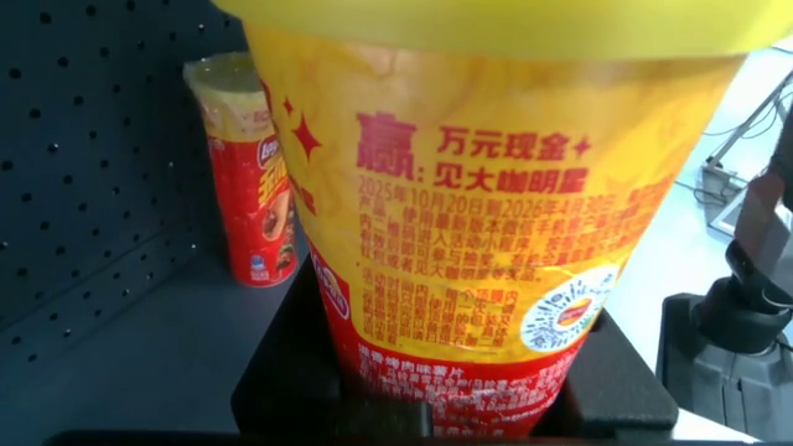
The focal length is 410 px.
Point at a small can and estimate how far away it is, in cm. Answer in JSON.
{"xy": [248, 187], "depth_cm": 30.4}
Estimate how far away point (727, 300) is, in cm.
41.6
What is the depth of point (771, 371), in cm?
42.4
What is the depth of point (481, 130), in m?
0.038
